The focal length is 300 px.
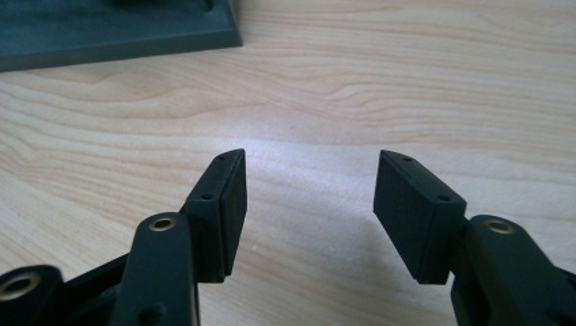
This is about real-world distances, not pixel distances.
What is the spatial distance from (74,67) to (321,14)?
6.90 inches

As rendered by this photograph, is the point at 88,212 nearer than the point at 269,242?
No

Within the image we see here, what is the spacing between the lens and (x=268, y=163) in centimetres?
14.5

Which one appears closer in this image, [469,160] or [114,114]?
[469,160]

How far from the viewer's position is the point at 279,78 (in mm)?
170

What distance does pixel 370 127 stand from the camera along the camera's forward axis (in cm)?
14.6

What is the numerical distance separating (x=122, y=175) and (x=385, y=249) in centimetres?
13.4

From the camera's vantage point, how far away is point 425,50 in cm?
16.3

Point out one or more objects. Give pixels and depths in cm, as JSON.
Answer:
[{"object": "tray", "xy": [116, 34], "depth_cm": 19.3}, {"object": "pale wood-grain counter", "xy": [406, 82], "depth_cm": 15.5}]

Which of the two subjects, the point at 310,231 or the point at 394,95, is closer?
the point at 310,231

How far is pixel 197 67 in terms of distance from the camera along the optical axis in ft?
0.609

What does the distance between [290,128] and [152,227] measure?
9.7cm

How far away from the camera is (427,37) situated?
0.168 m

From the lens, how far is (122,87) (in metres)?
0.188

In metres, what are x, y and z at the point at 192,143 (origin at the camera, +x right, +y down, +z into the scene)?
(-0.051, -0.010, 0.158)

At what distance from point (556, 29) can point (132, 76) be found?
0.809ft

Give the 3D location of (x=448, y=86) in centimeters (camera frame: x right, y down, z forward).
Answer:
(8.2, -3.9, 15.0)

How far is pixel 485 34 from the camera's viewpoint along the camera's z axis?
0.163 meters
